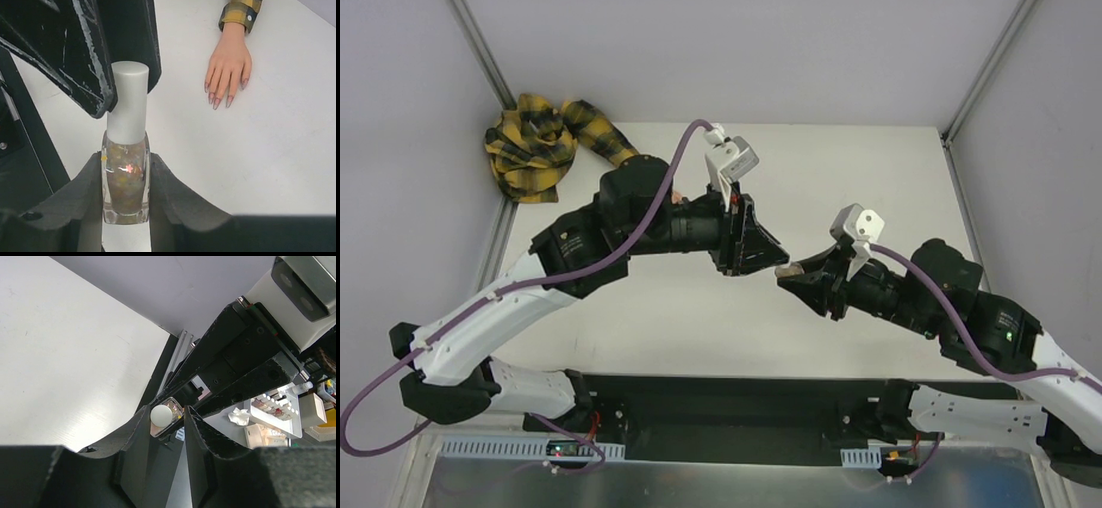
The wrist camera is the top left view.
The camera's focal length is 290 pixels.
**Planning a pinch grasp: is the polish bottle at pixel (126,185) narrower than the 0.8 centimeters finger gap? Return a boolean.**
False

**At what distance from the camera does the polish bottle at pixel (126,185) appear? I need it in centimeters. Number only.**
12.0

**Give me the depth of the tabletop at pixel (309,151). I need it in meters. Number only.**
0.534

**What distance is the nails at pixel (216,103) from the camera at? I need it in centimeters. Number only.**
58.8

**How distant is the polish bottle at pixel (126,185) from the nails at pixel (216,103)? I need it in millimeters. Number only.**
505

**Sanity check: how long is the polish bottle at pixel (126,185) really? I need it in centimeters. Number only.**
6.8

